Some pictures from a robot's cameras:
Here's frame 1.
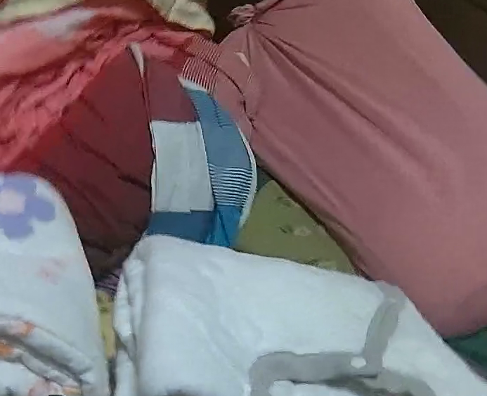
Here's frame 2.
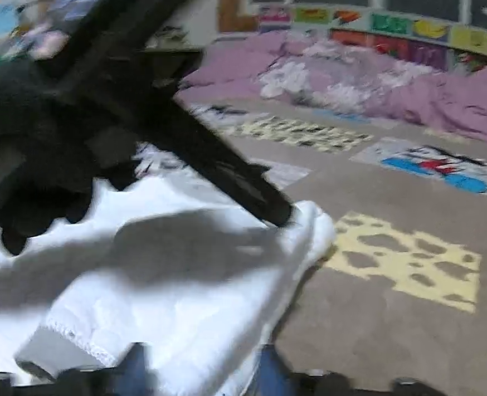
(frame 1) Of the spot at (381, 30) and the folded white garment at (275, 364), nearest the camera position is the folded white garment at (275, 364).
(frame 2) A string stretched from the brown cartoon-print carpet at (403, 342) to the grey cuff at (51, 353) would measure 189 mm.
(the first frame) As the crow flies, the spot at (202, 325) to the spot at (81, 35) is 409 mm.
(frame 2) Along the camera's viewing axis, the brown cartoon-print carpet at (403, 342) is 221 mm out.
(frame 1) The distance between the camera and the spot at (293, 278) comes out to 290 mm.
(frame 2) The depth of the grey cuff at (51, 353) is 136 mm.
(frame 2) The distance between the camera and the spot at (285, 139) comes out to 779 mm.
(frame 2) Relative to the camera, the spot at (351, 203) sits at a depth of 451 mm.
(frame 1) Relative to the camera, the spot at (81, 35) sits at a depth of 526 mm.
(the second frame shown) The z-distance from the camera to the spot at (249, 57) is 1658 mm.
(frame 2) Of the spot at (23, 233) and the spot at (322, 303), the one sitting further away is the spot at (322, 303).
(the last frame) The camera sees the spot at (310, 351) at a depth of 213 mm.
